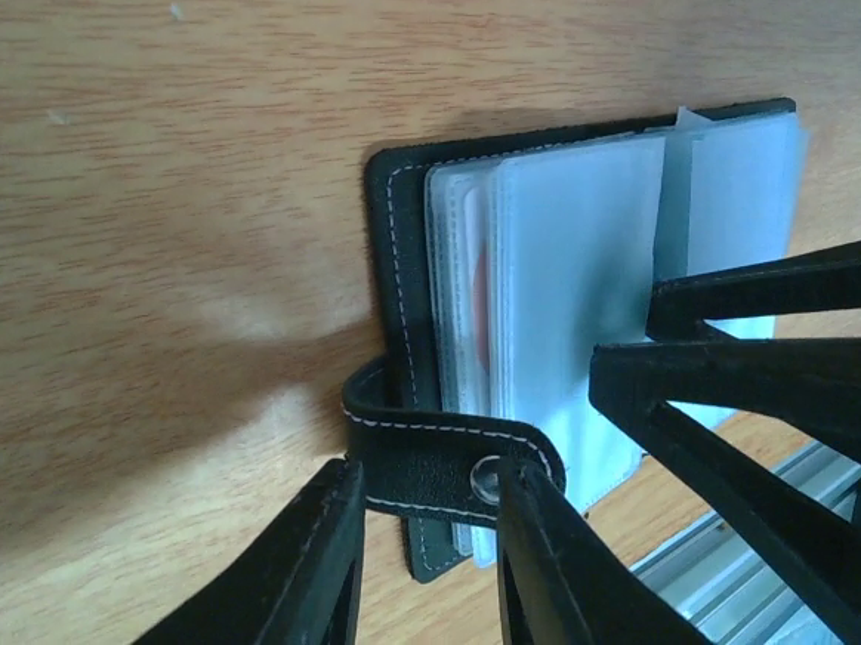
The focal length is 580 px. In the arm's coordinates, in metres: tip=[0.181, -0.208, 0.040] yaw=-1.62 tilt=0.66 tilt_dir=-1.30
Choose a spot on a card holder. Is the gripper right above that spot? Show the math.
Card holder: at (423, 453)
Going straight down, the gripper lands at: (388, 455)
Gap right in the picture ≈ 0.005 m
Gap up in the picture ≈ 0.000 m
Picture right, in the arm's axes = (cos(yaw), sin(yaw)) = (cos(-1.62), sin(-1.62)) = (-0.049, -0.999)
Picture up, in the arm's axes = (-sin(yaw), cos(yaw)) = (0.999, -0.049)
Move = gap right × picture right + gap up × picture up = 0.005 × (-0.049, -0.999) + 0.000 × (0.999, -0.049) = (0.000, -0.005) m
New position = tip + move = (0.181, -0.208) + (0.000, -0.005) = (0.181, -0.213) m
Distance to move = √(0.000² + (-0.005)²) = 0.005 m
Lined up (within 0.02 m)? 0.005 < 0.02, so yes
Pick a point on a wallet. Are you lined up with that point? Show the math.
Wallet: at (522, 246)
Going straight down, the gripper lands at: (388, 455)
Gap right in the picture ≈ 0.033 m
Gap up in the picture ≈ 0.035 m
Picture right, in the arm's axes = (cos(yaw), sin(yaw)) = (cos(-1.62), sin(-1.62)) = (-0.049, -0.999)
Picture up, in the arm's axes = (-sin(yaw), cos(yaw)) = (0.999, -0.049)
Move = gap right × picture right + gap up × picture up = 0.033 × (-0.049, -0.999) + 0.035 × (0.999, -0.049) = (0.033, -0.035) m
New position = tip + move = (0.181, -0.208) + (0.033, -0.035) = (0.214, -0.243) m
Distance to move = √(0.033² + (-0.035)²) = 0.048 m
Lined up (within 0.02 m)? 0.048 ≥ 0.02, so no
